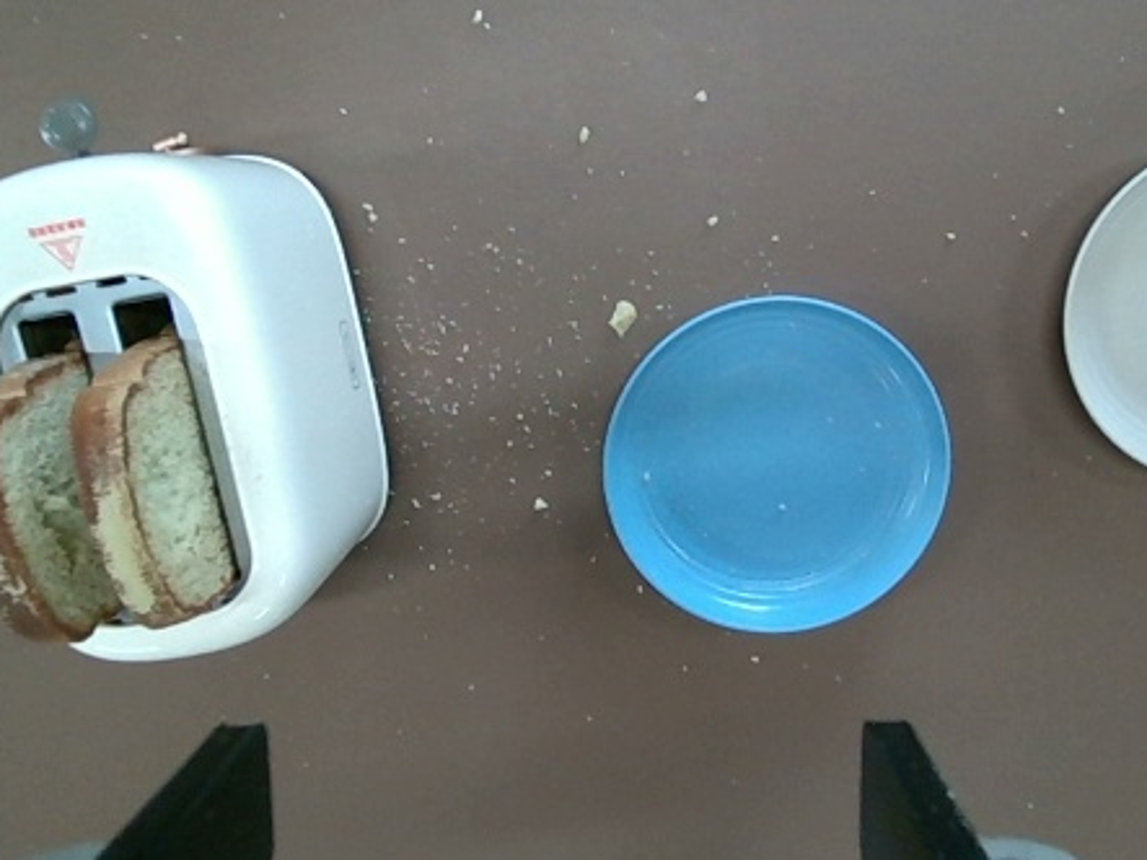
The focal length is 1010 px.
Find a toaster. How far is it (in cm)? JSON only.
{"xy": [102, 249], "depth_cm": 41.4}
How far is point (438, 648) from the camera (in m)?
0.616
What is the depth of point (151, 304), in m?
0.447
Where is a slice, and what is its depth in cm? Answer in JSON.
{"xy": [16, 509], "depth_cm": 37.0}
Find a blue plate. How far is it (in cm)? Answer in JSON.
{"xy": [775, 467], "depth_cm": 59.2}
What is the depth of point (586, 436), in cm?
59.4
